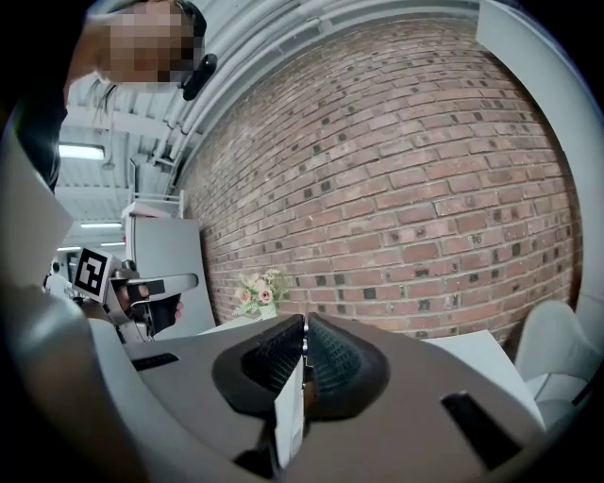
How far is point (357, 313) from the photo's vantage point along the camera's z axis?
1.594 ft

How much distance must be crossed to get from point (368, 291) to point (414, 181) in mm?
405

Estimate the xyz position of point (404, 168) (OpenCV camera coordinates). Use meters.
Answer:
(0.341, -0.246, 0.388)

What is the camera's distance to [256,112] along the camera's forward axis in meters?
0.787

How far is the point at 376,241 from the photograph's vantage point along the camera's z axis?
0.451 metres

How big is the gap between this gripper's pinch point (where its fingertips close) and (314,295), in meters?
0.511

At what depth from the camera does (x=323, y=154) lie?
54.1 cm

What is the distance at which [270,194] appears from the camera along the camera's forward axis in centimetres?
70.1

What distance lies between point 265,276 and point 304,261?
0.204m

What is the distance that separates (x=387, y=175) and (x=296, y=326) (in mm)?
524

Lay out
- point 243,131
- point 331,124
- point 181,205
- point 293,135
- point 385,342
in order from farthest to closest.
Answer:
1. point 181,205
2. point 243,131
3. point 293,135
4. point 331,124
5. point 385,342

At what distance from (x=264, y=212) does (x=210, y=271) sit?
835 mm

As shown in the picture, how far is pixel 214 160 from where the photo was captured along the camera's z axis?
1090 mm

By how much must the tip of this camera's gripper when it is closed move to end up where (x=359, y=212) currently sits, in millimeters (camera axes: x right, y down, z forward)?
(206, -155, 371)

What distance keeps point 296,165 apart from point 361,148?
29.3cm

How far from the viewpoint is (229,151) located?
94.5 cm

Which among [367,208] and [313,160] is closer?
[367,208]

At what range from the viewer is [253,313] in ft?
2.698

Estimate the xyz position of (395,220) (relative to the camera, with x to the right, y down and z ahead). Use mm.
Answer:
(304, -70, 415)

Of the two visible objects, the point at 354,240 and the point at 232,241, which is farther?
the point at 232,241

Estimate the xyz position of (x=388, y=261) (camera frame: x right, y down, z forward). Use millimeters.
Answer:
(285, 67, 431)

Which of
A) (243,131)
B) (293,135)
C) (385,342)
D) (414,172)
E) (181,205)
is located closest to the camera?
(385,342)

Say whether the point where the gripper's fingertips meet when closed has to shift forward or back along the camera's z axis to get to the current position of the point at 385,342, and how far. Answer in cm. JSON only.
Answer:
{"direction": "back", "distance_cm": 4.8}

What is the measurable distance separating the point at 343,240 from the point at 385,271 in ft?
0.595

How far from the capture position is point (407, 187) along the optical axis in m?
0.389

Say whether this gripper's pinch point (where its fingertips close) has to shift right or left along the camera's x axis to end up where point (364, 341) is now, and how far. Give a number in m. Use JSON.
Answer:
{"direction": "right", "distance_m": 0.039}

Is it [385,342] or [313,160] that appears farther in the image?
[313,160]
